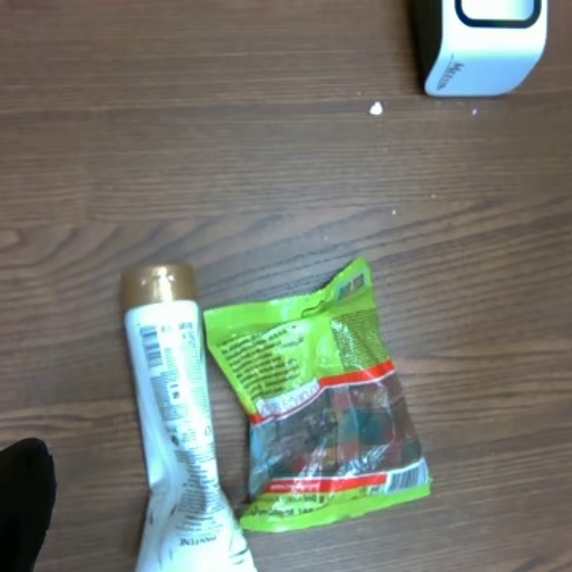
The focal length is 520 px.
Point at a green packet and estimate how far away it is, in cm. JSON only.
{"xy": [296, 347], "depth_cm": 33.0}
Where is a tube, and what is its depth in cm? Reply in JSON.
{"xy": [194, 541], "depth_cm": 30.4}
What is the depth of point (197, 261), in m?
0.38
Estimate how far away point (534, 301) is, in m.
0.43
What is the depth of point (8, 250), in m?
0.35
